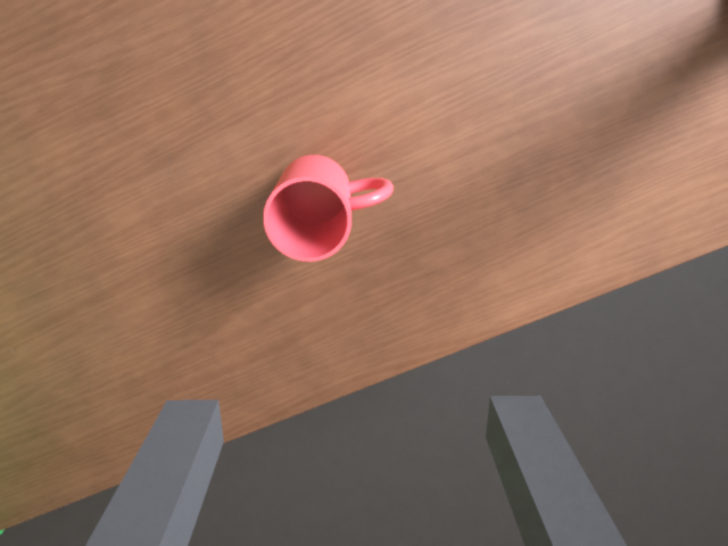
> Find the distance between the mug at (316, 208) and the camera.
It's 0.48 m away.
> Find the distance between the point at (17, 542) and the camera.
It's 1.44 m away.
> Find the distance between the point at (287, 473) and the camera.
It's 1.39 m away.
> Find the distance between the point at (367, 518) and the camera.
It's 1.46 m away.
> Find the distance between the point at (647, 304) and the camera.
It's 1.23 m away.
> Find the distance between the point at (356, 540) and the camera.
It's 1.49 m away.
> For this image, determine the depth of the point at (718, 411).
It's 1.36 m away.
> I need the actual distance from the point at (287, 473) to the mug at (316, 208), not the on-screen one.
About 1.10 m, straight-line.
